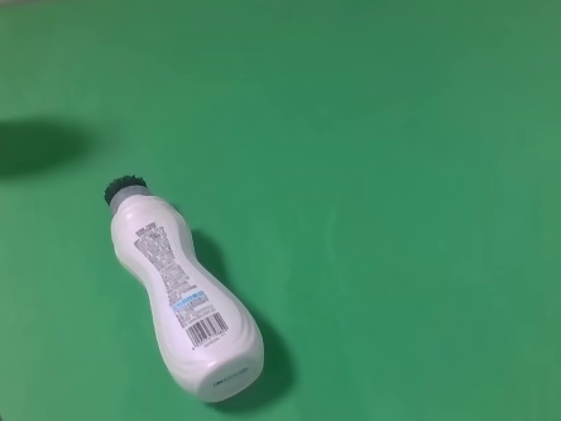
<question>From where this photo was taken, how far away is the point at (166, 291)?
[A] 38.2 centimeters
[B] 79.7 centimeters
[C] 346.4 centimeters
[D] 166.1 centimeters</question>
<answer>A</answer>
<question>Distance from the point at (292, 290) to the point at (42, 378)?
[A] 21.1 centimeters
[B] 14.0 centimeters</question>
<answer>B</answer>
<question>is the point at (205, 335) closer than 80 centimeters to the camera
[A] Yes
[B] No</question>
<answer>A</answer>
